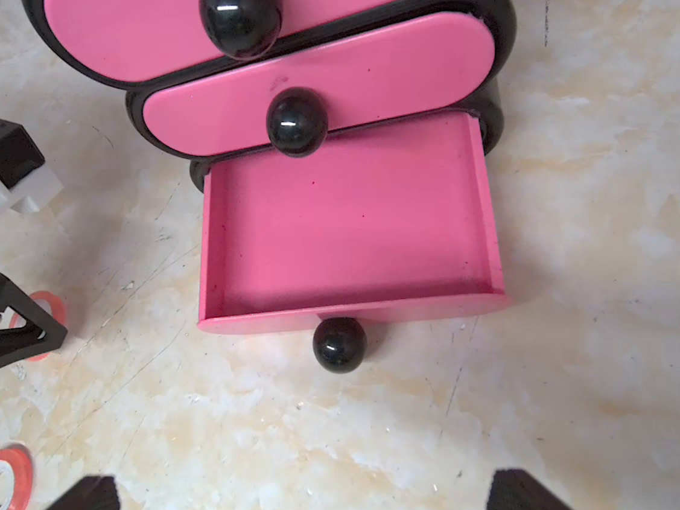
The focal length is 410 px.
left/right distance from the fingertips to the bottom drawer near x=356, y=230 It's 0.037 m to the right.
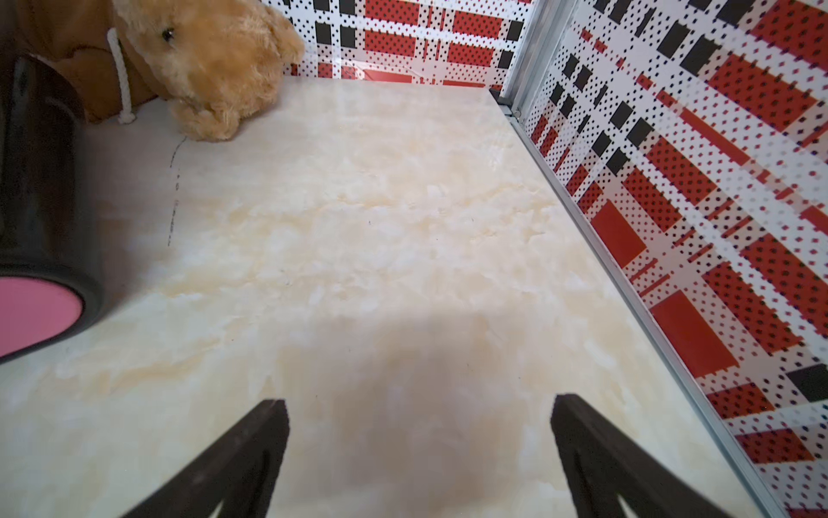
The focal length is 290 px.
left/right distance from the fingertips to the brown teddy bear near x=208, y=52 It's 0.177 m to the left.
